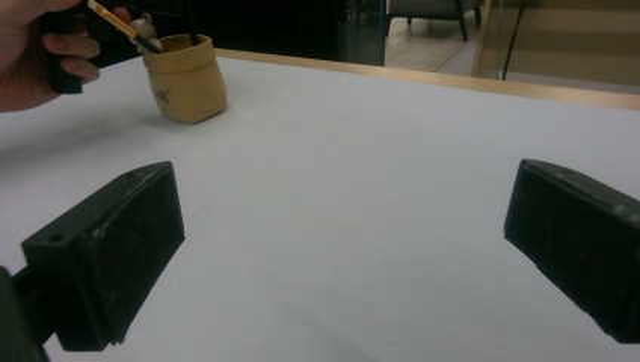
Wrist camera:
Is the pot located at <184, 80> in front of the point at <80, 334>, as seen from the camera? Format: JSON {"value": false}
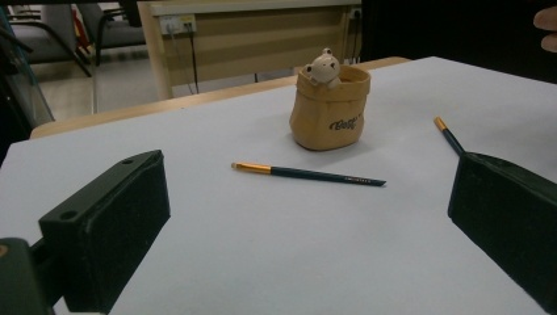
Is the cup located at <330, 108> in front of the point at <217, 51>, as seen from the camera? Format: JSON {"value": true}
